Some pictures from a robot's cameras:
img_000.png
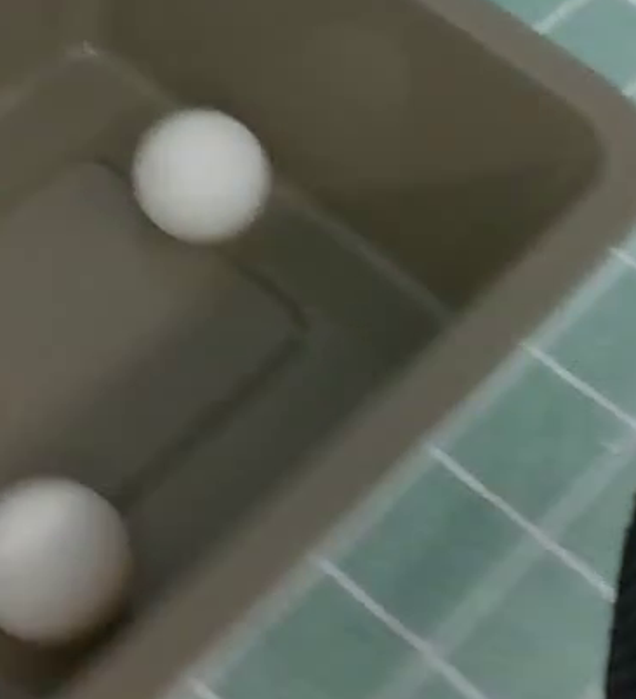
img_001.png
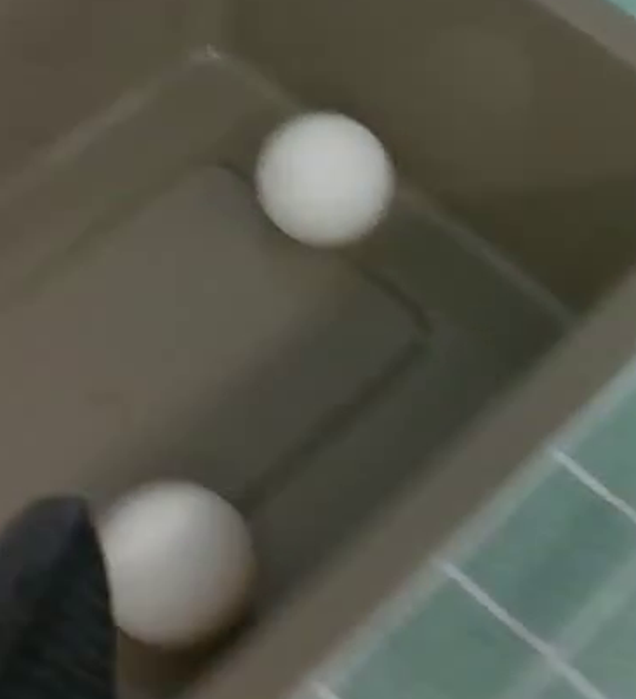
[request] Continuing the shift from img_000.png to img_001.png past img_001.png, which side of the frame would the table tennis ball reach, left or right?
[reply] right
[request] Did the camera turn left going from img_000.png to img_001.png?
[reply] yes
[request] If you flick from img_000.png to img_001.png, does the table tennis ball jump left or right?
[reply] right
